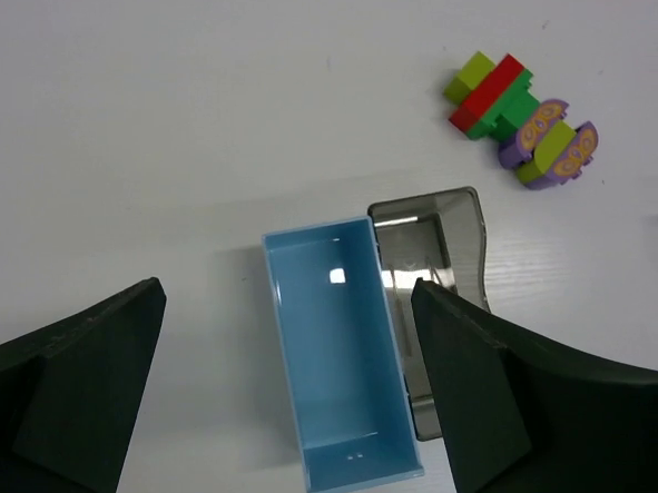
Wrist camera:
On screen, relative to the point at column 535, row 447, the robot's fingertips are higher.
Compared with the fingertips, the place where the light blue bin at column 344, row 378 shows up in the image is lower.
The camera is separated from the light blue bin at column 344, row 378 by 0.34m.
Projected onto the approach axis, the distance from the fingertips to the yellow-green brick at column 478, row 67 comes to 0.25m.
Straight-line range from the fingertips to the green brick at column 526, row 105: 0.30m.
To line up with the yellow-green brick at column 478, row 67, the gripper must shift right.
